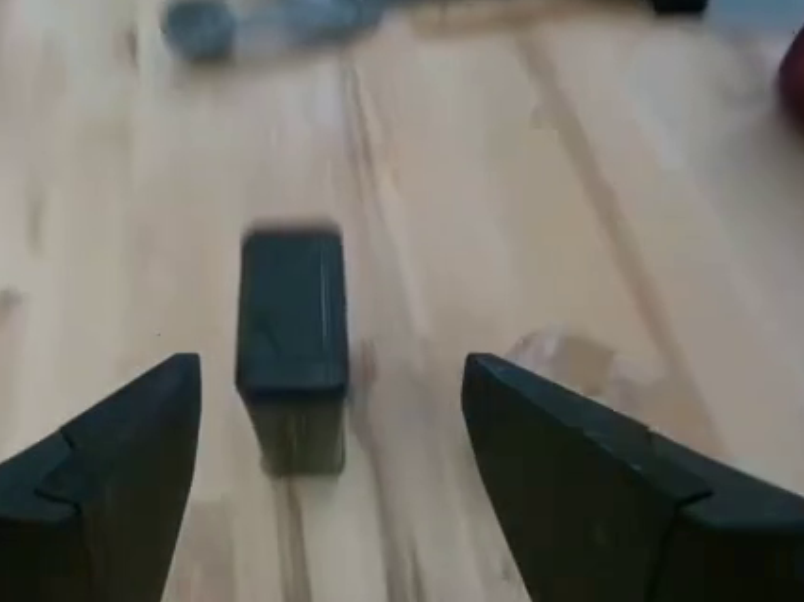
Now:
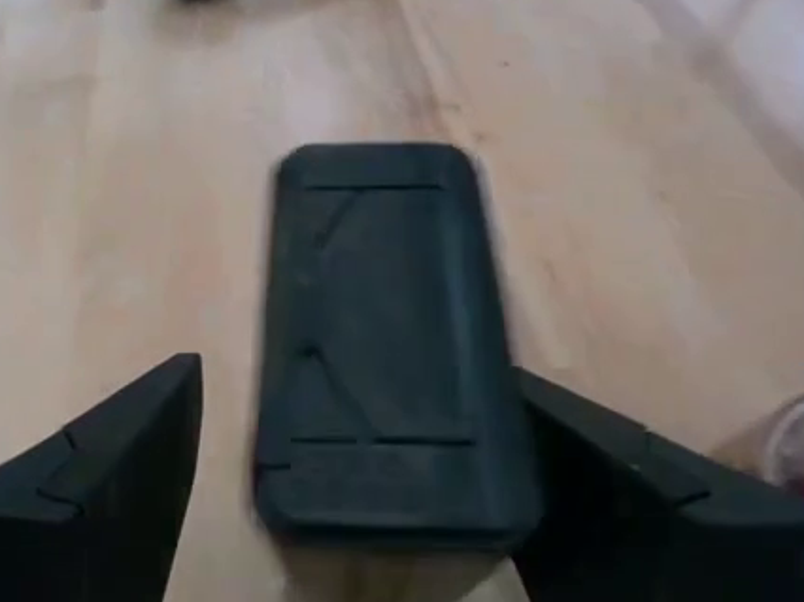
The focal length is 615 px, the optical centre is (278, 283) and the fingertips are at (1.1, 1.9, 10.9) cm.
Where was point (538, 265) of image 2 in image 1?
[420, 266]
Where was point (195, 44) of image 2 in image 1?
[207, 97]
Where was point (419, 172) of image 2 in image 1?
[313, 254]
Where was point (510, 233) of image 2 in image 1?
[405, 244]
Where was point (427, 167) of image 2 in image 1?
[317, 250]
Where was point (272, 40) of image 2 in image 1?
[262, 95]
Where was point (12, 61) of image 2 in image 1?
[74, 108]
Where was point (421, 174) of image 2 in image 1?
[314, 255]
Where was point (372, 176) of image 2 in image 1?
[289, 253]
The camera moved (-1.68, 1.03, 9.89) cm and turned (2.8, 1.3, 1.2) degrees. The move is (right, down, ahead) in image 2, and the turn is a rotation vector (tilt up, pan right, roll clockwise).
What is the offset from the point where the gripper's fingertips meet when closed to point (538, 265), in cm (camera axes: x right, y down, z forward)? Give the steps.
In image 1: (420, 266)
Lens distortion: small
Corrected for the turn = (420, 266) rotated by (-2.8, -1.3, -1.2) degrees = (405, 293)
Parallax in x = 405 − 538 = -133 px
Pixels from centre = 405 − 278 = 127 px
Depth = (focal length × move right − pixels from centre × move ahead) / parallax = (615 × (-1.68) − 127 × 9.89) / (-133) = (-1033.2 − 1256.03) / (-133) = -2289.23 / (-133) = 17.2 cm
Right of the camera = (x − centre x) × depth / focal length = (538 − 278) × 17.2 / 615 = 7.3 cm
Down from the camera = (y − centre y) × depth / focal length = (265 − 283) × 17.2 / 615 = -0.5 cm
Offset = (right, down, depth) − fingertips = (7.3, -0.5, 17.2) − (1.1, 1.9, 10.9) = (6.2, -2.4, 6.3) cm
Between the fingers? no
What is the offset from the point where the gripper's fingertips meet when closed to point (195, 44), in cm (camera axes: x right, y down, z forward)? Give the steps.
In image 1: (207, 97)
Lens distortion: small
Corrected for the turn = (207, 97) rotated by (-2.8, -1.3, -1.2) degrees = (190, 131)
Parallax in y = 131 − 44 = 87 px
Pixels from centre = 131 − 283 = -152 px
Depth = (focal length × move down − pixels from centre × move ahead) / parallax = (615 × 1.03 − (-152) × 9.89) / 87 = (633.45 − (-1503.28)) / 87 = 2136.73 / 87 = 24.6 cm
Right of the camera = (x − centre x) × depth / focal length = (195 − 278) × 24.6 / 615 = -3.3 cm
Down from the camera = (y − centre y) × depth / focal length = (44 − 283) × 24.6 / 615 = -9.6 cm
Offset = (right, down, depth) − fingertips = (-3.3, -9.6, 24.6) − (1.1, 1.9, 10.9) = (-4.4, -11.5, 13.7) cm
Between the fingers? no
